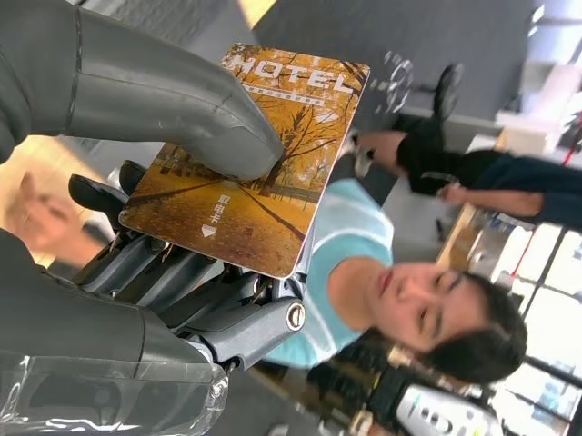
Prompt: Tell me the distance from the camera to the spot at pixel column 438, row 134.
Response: About 269.9 centimeters.

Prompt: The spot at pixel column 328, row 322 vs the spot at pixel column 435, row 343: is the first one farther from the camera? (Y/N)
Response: Y.

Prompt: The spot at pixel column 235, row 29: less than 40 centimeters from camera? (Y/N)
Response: N.

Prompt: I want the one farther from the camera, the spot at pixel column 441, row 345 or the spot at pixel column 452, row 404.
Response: The spot at pixel column 452, row 404.

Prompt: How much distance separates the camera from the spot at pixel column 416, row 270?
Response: About 64.6 centimeters.

